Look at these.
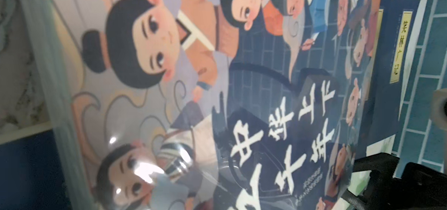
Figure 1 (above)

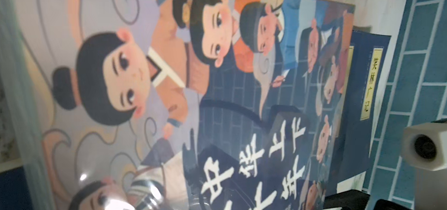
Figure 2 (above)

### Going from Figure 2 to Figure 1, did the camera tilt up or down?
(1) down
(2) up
(1) down

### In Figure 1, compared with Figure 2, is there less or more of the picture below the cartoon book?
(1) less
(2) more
(2) more

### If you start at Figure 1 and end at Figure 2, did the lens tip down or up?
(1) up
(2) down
(1) up

